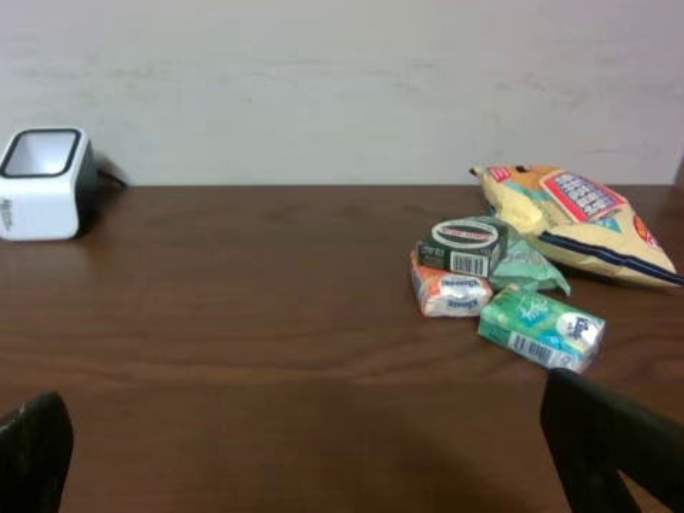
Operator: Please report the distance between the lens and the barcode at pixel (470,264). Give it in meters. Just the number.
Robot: 0.385
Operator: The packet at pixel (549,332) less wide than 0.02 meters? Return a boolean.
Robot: False
